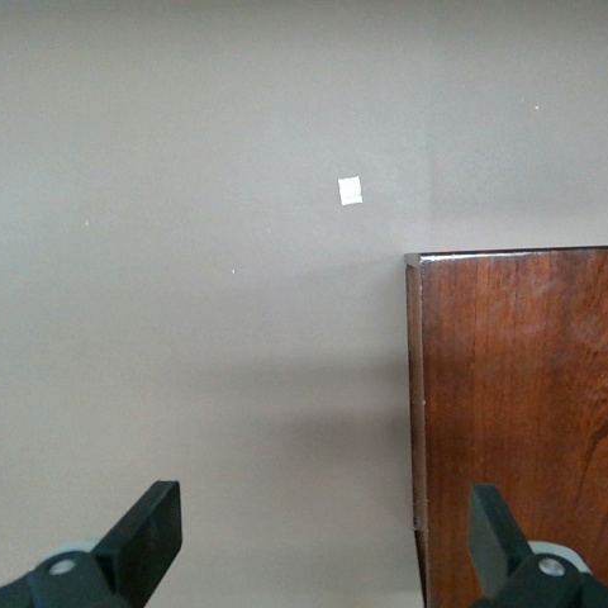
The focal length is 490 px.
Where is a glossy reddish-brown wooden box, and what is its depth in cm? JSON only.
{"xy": [585, 379], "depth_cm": 37.1}
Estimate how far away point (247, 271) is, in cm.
58.2
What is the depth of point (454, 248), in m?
0.57
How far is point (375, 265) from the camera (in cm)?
57.6
